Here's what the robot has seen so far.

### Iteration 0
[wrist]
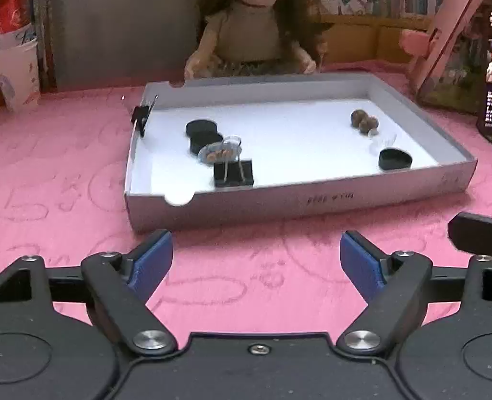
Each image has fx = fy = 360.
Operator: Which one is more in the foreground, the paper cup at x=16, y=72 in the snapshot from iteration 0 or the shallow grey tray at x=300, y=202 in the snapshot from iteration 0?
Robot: That's the shallow grey tray.

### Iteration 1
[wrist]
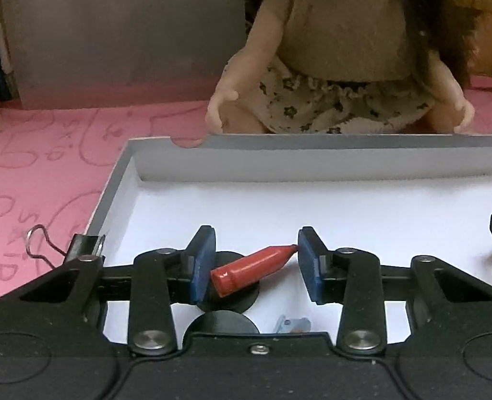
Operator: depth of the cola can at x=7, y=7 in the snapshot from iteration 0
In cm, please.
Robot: Close to 33.7 cm.
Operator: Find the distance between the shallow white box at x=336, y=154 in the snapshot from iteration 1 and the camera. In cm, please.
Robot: I'd say 20.4 cm.
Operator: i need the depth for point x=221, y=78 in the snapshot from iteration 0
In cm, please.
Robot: Maybe 42.3 cm.
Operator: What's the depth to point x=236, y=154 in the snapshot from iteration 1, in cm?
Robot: Approximately 20.6 cm.
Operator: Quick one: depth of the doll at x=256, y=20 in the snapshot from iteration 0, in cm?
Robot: It's roughly 44.2 cm from the lens.
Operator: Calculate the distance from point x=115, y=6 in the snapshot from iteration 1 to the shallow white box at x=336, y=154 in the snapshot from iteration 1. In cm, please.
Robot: Straight line: 22.6 cm.
